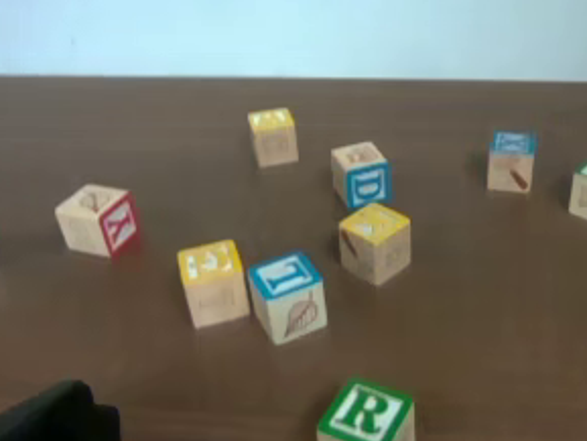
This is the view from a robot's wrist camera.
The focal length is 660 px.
Please verify whether the lens is less than 8 inches from point [214, 265].
[A] Yes [B] No
Answer: [B] No
Could you check which is nearer to the camera, point [110, 127] or point [439, 255]?
[A] point [439, 255] [B] point [110, 127]
Answer: [A] point [439, 255]
With point [299, 299] as zero, what's the depth of point [189, 139]?
[A] 12.5 inches [B] 8.3 inches
Answer: [B] 8.3 inches
I'd like to know the distance between point [323, 135] and point [439, 255].
[A] 12.4 inches [B] 7.1 inches [C] 4.1 inches
Answer: [B] 7.1 inches
How far is point [323, 135] from me, looking through this camera?
[A] 39.4 inches [B] 21.1 inches
Answer: [B] 21.1 inches
What is the distance between the camera and point [476, 13]?
[A] 35.0 inches [B] 22.1 inches [C] 55.5 inches
Answer: [B] 22.1 inches
